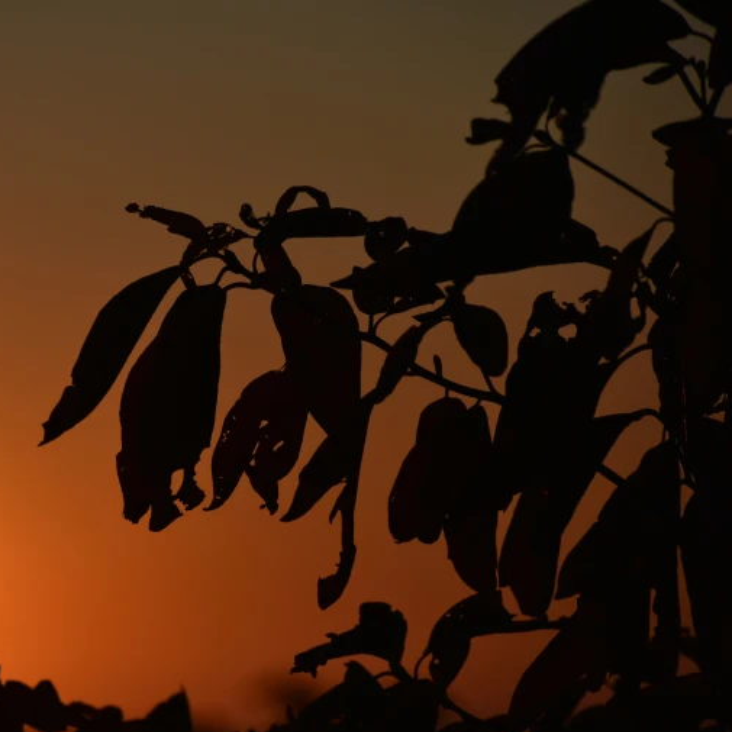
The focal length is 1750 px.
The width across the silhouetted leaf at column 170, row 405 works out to 4.5 cm.
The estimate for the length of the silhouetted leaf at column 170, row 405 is 11.7 cm.
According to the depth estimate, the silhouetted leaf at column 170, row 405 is 83.4 cm from the camera.
